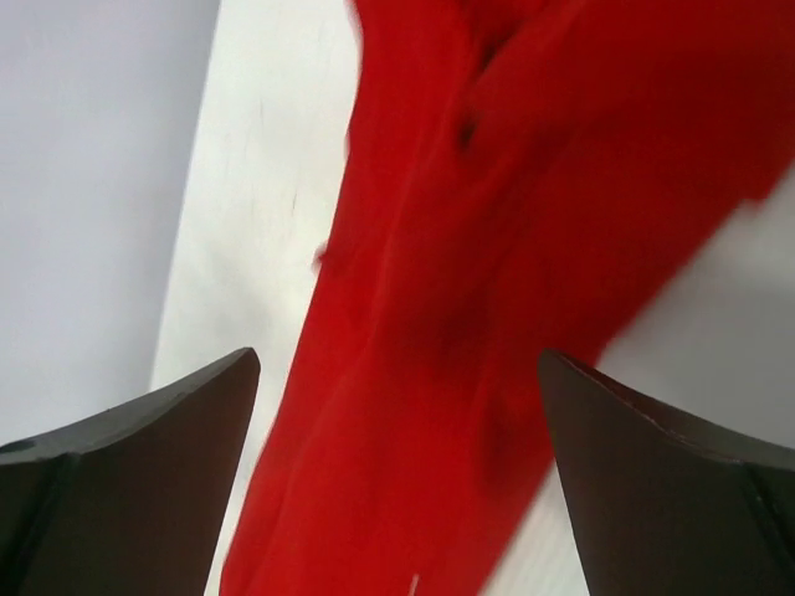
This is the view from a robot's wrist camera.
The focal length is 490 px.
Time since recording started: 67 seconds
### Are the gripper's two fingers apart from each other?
Yes, there is a clear gap between them.

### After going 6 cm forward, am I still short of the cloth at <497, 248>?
no

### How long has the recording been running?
67 seconds

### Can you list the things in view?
Red fabric, a pale surface and two dark gripper fingers.

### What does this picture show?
A blurry close-up shows a piece of red fabric lying across a pale surface, with two dark gripper fingers at the lower left and lower right.

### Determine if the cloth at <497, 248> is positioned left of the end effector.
no

